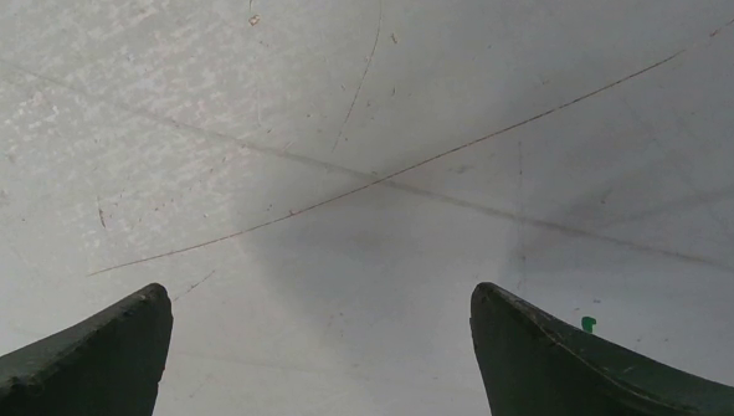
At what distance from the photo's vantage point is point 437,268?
0.540ft

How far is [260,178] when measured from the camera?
0.526ft

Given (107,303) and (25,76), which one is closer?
(25,76)

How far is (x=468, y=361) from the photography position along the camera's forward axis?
0.177m

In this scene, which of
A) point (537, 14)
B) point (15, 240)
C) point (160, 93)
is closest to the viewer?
point (537, 14)

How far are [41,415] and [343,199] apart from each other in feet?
0.326

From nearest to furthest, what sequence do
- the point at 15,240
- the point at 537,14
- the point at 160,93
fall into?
1. the point at 537,14
2. the point at 160,93
3. the point at 15,240

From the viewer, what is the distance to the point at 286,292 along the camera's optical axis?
0.578 feet

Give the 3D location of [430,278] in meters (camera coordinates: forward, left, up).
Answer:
(0.166, -0.019, -0.022)

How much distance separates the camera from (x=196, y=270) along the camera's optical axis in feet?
0.584

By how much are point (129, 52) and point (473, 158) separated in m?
0.102

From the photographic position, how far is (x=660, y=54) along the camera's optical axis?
133 millimetres

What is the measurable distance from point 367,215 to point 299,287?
36 millimetres

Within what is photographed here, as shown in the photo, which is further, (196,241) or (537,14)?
(196,241)

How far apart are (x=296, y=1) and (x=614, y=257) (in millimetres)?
111

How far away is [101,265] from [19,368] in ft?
0.355

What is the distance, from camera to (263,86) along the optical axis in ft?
0.488

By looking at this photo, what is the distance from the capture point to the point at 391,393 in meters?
0.188

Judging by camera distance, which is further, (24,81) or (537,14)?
(24,81)

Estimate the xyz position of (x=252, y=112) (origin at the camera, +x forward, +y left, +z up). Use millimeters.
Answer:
(152, 33, 27)

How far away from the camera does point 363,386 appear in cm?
18.8

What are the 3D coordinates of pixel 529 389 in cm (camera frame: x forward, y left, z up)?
(10.9, -3.2, -3.6)

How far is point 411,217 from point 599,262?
0.054 metres
